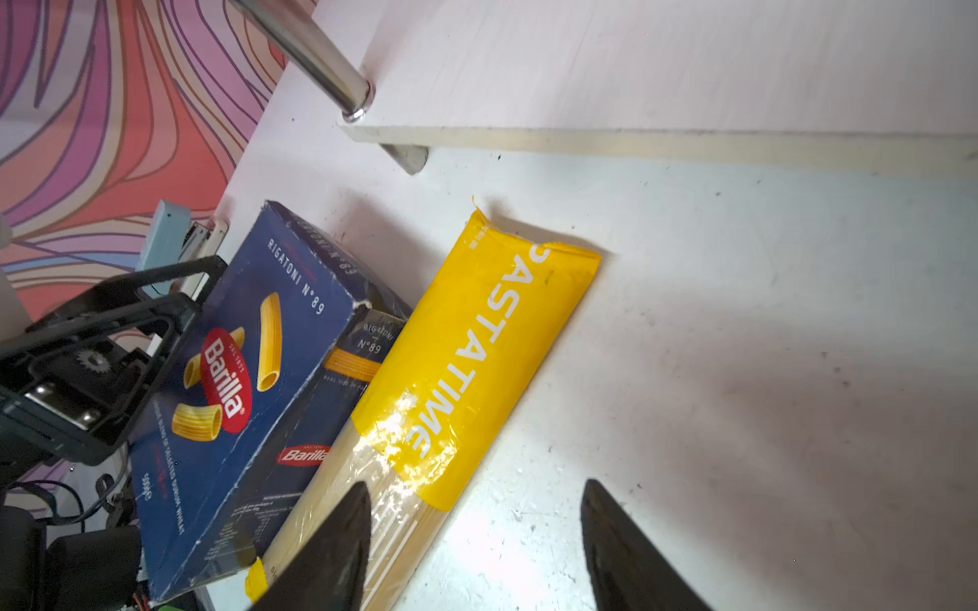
- Is the dark blue rigatoni box at <239, 425> less than 9 centimetres from the gripper's fingertips?
- no
- Is the overhanging yellow-ended spaghetti bag at <497, 304> less than 20 centimetres from the gripper's fingertips?
- yes
